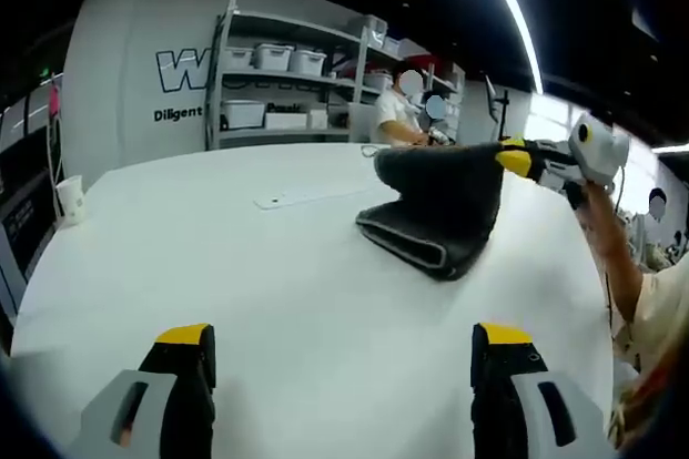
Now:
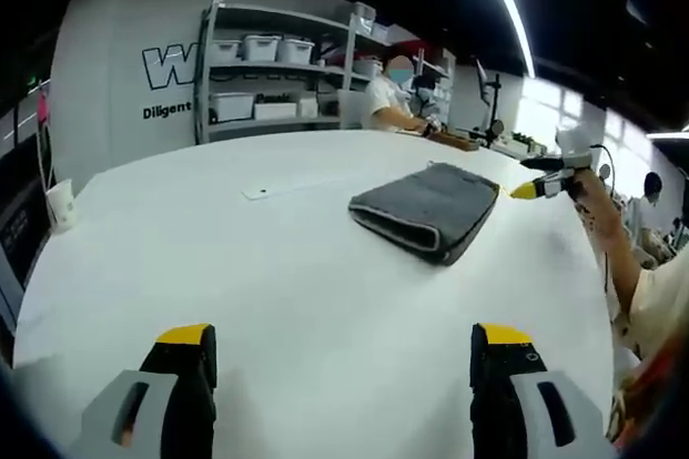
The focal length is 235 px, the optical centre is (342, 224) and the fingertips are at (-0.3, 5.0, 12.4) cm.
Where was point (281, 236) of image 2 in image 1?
[290, 247]
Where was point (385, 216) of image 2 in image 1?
[392, 232]
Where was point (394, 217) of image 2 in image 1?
[401, 234]
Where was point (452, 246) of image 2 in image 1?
[457, 263]
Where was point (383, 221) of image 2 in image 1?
[390, 236]
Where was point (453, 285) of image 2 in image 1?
[457, 301]
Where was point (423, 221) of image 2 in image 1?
[430, 238]
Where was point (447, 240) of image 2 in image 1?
[453, 258]
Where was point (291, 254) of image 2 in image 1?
[299, 265]
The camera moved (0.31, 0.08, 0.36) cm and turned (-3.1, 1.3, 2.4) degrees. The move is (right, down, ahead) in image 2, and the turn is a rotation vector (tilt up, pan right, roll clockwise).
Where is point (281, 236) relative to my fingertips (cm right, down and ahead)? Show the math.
In image 1: (290, 247)
Lens distortion: small
With the camera's turn undone = (290, 247) rotated by (3.1, -1.3, -2.4) degrees = (285, 237)
Parallax in x = 285 - 281 = 4 px, too small to triangulate
Depth ≈ 27.7 cm
Right of the camera = (x - centre x) · depth / focal length = (281 - 342) · 27.7 / 235 = -7.2 cm
Down from the camera = (y - centre y) · depth / focal length = (236 - 224) · 27.7 / 235 = 1.4 cm
Offset = (right, down, depth) - fingertips = (-7.2, 1.4, 27.7) - (-0.3, 5.0, 12.4) = (-6.9, -3.6, 15.3) cm
Between the fingers? no
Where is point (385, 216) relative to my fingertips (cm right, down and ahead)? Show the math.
In image 1: (392, 232)
Lens distortion: small
With the camera's turn undone = (392, 232) rotated by (3.1, -1.3, -2.4) degrees = (386, 217)
Parallax in x = 386 - 385 = 1 px, too small to triangulate
Depth ≈ 29.7 cm
Right of the camera = (x - centre x) · depth / focal length = (385 - 342) · 29.7 / 235 = 5.4 cm
Down from the camera = (y - centre y) · depth / focal length = (216 - 224) · 29.7 / 235 = -1.0 cm
Offset = (right, down, depth) - fingertips = (5.4, -1.0, 29.7) - (-0.3, 5.0, 12.4) = (5.7, -6.0, 17.3) cm
Between the fingers? no
